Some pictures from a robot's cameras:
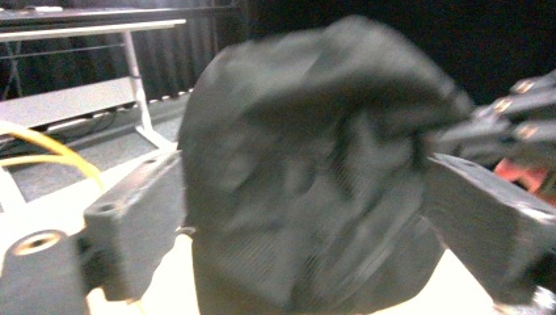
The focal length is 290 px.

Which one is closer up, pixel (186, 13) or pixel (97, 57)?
pixel (186, 13)

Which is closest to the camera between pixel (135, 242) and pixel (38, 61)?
pixel (135, 242)

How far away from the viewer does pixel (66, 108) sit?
1.53 metres

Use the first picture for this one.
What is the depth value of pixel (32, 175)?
1.56 metres

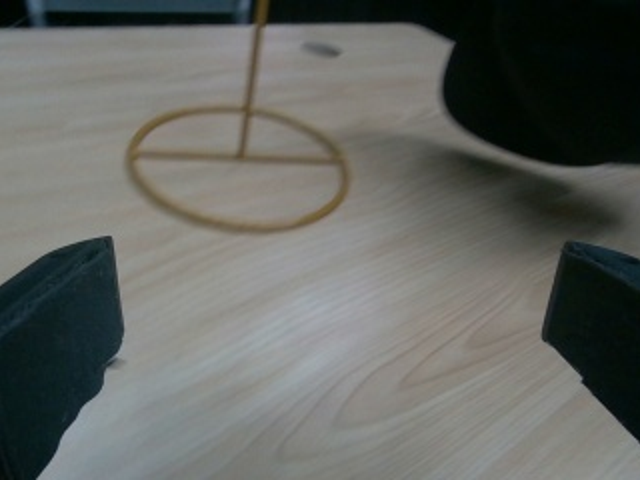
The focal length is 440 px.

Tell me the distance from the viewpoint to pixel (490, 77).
0.31 metres

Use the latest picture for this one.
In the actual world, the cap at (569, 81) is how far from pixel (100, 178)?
0.29 metres

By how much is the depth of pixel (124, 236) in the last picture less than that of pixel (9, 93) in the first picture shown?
1.32 metres

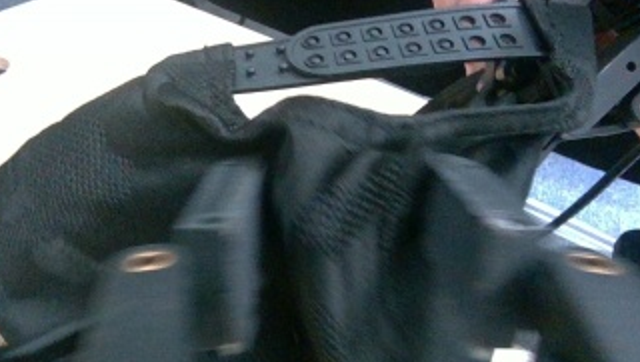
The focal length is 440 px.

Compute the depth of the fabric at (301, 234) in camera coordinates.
0.09 metres

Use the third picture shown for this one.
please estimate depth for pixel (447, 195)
0.09 metres

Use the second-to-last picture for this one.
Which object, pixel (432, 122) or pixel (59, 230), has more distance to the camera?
pixel (432, 122)

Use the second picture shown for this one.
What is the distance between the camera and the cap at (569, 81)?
0.26 metres

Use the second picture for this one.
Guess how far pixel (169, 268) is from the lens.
0.23 metres

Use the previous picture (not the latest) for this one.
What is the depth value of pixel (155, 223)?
0.25 metres

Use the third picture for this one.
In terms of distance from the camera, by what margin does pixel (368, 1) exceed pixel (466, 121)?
1.00 metres

